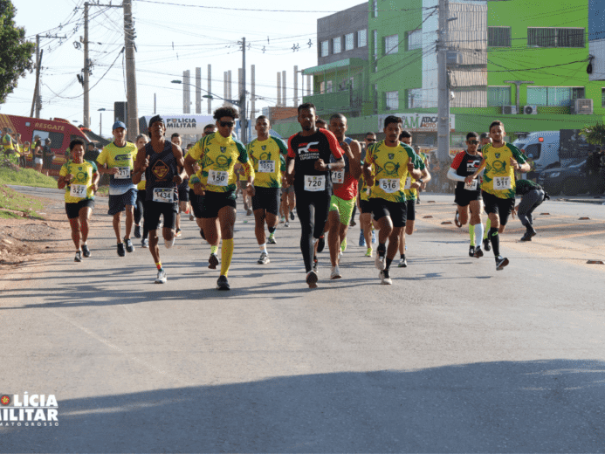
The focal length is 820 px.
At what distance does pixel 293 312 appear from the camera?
25.1 ft

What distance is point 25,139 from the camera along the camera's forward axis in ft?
119

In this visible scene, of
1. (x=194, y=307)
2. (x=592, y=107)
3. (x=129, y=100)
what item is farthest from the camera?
(x=592, y=107)

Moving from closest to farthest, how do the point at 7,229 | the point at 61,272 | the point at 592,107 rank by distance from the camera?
the point at 61,272, the point at 7,229, the point at 592,107

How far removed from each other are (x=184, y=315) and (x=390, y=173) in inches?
125

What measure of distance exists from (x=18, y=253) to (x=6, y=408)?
30.1ft

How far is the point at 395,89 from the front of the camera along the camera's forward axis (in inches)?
2245

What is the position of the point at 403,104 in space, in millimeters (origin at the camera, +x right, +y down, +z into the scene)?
(6917, -8379, 56089)

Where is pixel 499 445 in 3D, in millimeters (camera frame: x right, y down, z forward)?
(961, 1065, 4000)

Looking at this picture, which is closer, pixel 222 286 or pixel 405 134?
pixel 222 286

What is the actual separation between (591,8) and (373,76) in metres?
24.4

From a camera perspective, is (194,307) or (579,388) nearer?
(579,388)

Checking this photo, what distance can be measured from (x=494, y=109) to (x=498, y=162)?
43962 millimetres

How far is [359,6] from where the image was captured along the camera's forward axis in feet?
209

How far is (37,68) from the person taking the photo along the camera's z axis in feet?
181

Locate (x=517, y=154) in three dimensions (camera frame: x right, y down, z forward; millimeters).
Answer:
(2889, -969, 11050)

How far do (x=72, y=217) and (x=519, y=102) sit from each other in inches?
1803

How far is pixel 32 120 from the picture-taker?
36.1 m

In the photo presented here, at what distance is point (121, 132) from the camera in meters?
12.4

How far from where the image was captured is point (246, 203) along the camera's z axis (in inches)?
860

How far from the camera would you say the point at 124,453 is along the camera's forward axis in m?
3.89

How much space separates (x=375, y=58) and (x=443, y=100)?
27.4 m

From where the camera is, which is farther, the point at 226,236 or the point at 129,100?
the point at 129,100
